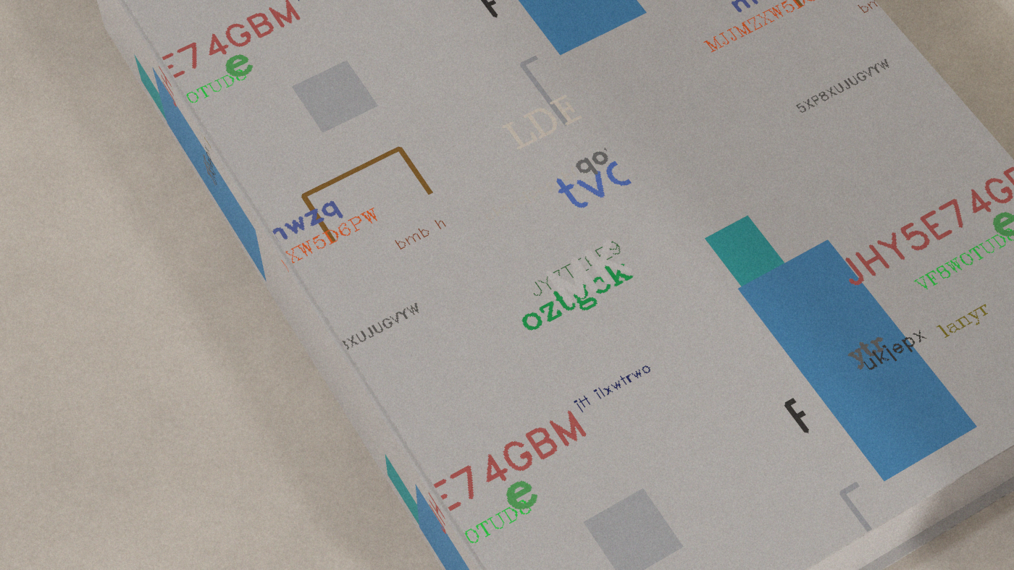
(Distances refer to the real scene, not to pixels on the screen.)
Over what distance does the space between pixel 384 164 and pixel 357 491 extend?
5.8 cm

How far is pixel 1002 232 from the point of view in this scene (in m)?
0.335

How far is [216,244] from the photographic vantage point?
368 mm

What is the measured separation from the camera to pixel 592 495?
31.1 cm

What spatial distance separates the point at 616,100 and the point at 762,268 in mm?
42

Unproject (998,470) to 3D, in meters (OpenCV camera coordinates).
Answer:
(0.085, 0.032, 0.333)

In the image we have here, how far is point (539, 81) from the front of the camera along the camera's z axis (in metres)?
0.351

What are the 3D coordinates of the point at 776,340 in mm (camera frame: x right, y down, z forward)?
(45, 9, 325)

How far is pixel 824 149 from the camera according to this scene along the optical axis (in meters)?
0.344

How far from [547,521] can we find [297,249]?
0.217ft

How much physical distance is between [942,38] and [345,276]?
0.140 m

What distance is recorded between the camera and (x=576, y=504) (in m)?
0.310

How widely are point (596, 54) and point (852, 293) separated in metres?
0.066

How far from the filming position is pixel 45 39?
0.391m

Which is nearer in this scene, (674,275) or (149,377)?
(674,275)

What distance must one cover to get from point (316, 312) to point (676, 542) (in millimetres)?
73

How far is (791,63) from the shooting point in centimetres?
35.3

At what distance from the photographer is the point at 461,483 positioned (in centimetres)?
31.2

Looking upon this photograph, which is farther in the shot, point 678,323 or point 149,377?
point 149,377

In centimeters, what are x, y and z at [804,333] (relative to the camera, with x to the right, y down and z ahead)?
(5.0, 0.8, 32.5)
